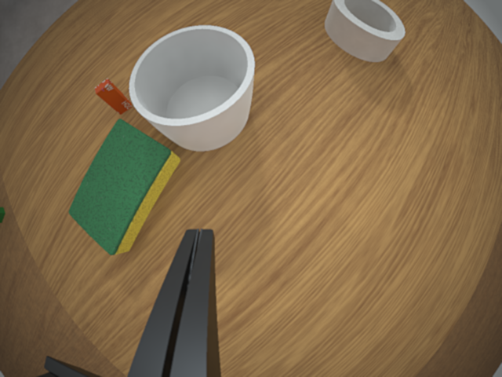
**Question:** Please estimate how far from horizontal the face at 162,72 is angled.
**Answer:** 87°

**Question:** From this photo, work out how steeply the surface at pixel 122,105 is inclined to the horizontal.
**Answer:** 90°

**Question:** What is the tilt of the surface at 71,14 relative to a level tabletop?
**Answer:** 0°

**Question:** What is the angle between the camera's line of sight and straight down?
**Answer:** 7°

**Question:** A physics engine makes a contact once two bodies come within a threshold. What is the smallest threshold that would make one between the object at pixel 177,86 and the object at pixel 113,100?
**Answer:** 0.04m

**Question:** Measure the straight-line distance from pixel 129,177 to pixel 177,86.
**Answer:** 0.11m

